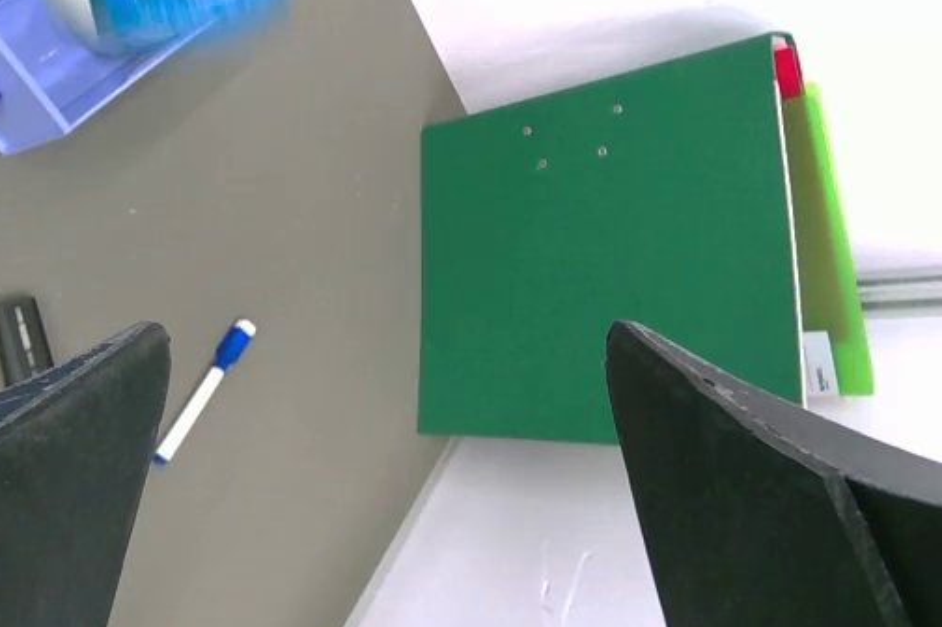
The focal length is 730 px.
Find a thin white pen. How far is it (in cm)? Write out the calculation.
Pixel: (204, 394)
Edges: (155, 462), (248, 322)
Apparent size = √((248 − 155)² + (462 − 322)²) = 168 px
True size ≈ 11.0 cm
Distance from the camera = focal length × true size / apparent size = 730 × 11.0 / 168 = 47.8 cm
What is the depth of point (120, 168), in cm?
46.9
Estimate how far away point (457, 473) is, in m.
0.713
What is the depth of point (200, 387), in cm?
48.9
